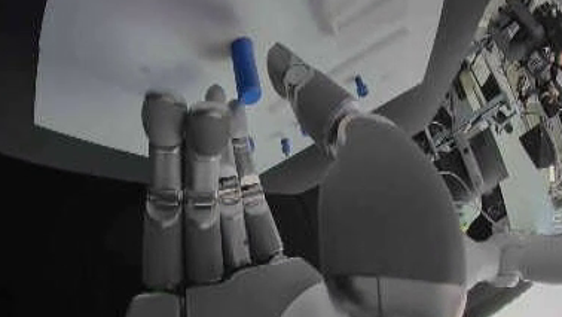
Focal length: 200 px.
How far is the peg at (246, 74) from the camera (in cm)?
13.6
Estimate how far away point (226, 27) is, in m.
0.135
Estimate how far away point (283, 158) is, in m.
0.401
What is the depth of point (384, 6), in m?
0.151
